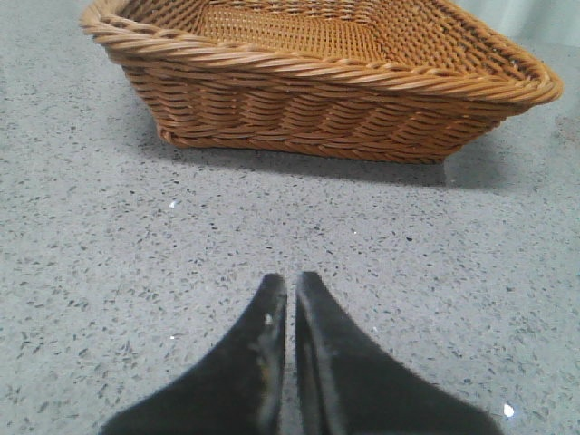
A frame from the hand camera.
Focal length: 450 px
How far is the brown wicker basket near column 318, row 82 from the tool's pointing line, up or down, in the wrist camera image?

up by 0.051 metres

how far left or right do the fingers have to go to be in line with the brown wicker basket near column 318, row 82

right by 0.015 metres

Report the depth value at the brown wicker basket near column 318, row 82.

0.202 metres

